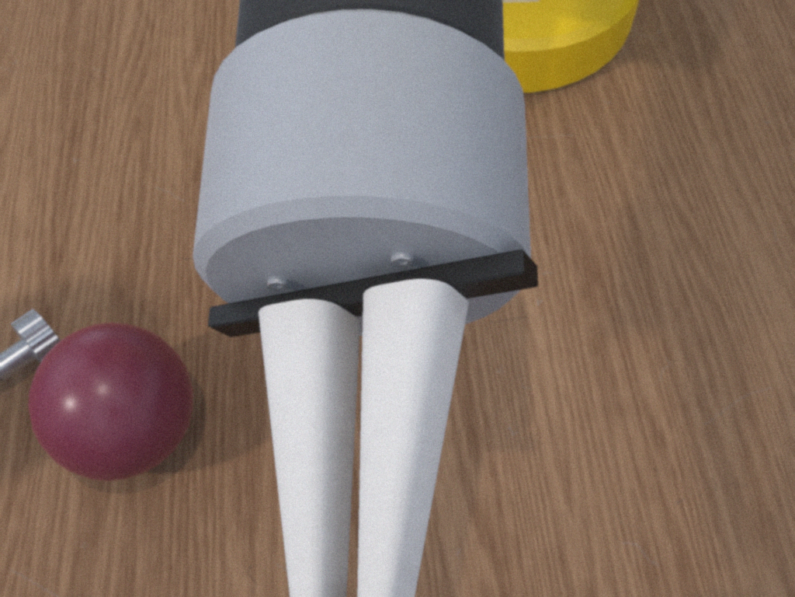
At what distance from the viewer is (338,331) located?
0.213m

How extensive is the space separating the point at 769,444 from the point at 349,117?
244 millimetres

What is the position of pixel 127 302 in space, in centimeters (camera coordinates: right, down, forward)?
(-11.5, 0.2, 38.0)

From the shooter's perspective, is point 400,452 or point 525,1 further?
point 525,1

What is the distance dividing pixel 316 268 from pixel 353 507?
150mm

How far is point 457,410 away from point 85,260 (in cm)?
17.6

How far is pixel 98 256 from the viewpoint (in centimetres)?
39.2

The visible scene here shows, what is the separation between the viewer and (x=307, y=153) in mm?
187

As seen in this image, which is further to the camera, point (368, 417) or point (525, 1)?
point (525, 1)

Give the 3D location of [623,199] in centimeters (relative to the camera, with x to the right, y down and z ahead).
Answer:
(10.5, -4.6, 41.4)

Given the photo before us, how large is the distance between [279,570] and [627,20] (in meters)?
0.310

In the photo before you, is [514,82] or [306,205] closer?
[306,205]

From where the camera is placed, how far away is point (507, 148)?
20.6 centimetres

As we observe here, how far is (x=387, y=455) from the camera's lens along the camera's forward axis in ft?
0.624

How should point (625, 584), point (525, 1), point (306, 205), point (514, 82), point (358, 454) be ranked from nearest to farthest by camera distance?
1. point (306, 205)
2. point (514, 82)
3. point (625, 584)
4. point (358, 454)
5. point (525, 1)

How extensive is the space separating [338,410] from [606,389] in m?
0.183

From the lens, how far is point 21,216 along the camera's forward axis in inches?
15.87

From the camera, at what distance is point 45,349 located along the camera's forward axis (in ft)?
1.133

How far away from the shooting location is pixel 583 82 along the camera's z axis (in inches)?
17.90

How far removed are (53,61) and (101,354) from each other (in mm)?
222

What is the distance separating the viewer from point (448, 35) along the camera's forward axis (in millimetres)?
202

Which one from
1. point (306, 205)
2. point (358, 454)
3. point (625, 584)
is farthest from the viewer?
point (358, 454)

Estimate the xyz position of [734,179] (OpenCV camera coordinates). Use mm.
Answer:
(160, -56, 422)
